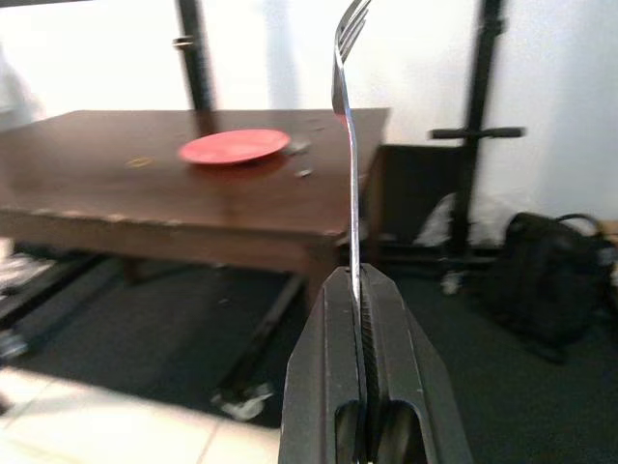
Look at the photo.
1. Find the distance between the spot at (197, 88) and the camera. A rough figure will do.
Approx. 44 inches
2. I need to know which of the spot at (344, 281) and the spot at (476, 153) is farther from the camera.
The spot at (476, 153)
3. Which would the camera see as farther away: the spot at (375, 326) or the spot at (24, 434)?
The spot at (24, 434)
4. Report the depth value at the black stand near (479, 130). A rough figure will do.
Approx. 41 inches
5. whether the spot at (147, 222) is farther from the viewer than the spot at (379, 423)
(Y/N)
Y
6. What's the as-the-crow-flies distance from the black stand near (479, 130) to the spot at (147, 222)? A rough figure will do.
Approx. 35 inches
